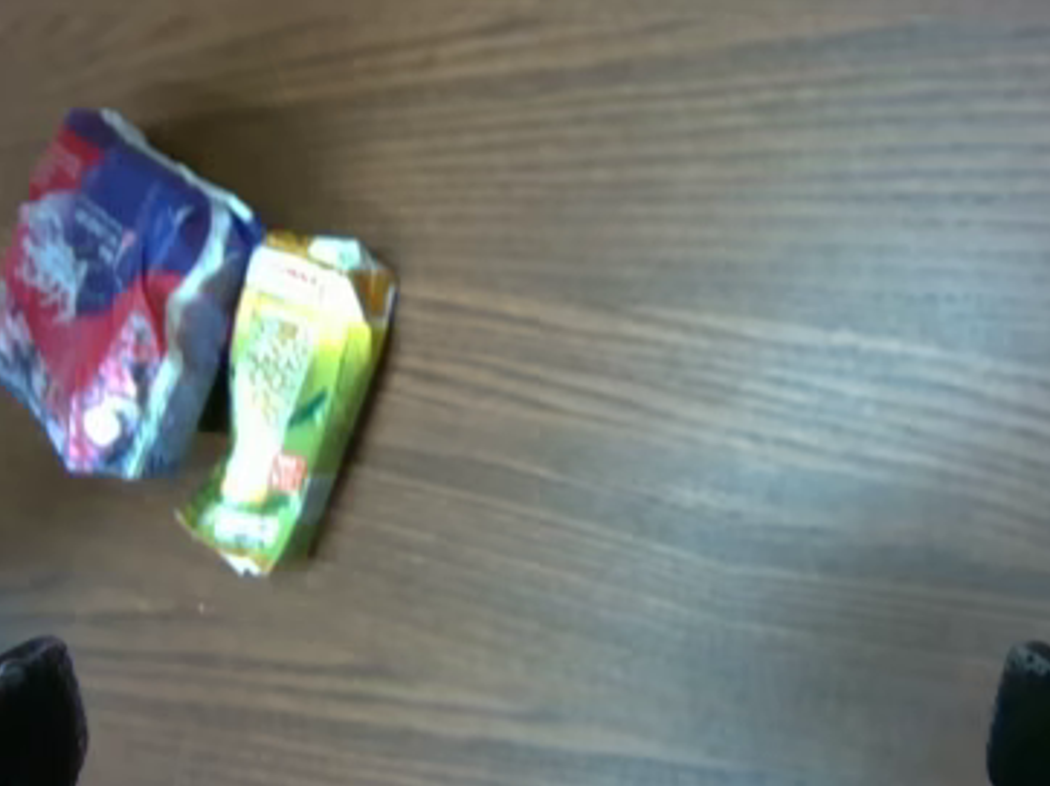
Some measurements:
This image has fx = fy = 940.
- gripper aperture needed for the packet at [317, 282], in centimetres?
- 5.1 centimetres.
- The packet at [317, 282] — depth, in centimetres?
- 38.5 centimetres.
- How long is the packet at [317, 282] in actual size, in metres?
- 0.140 metres.
